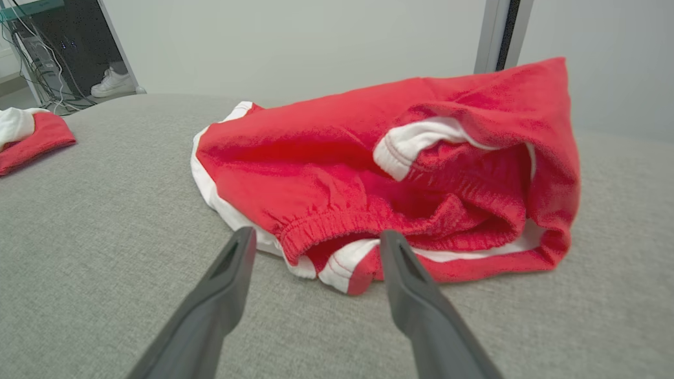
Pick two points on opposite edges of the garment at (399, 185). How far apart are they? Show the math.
True span ≈ 19.9 cm
Endpoints: (215, 211), (579, 160)
Apparent span = √((579 − 215)² + (211 − 160)²) = 368 px
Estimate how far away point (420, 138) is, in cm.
14.7
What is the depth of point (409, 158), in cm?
14.8
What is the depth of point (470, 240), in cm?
16.5
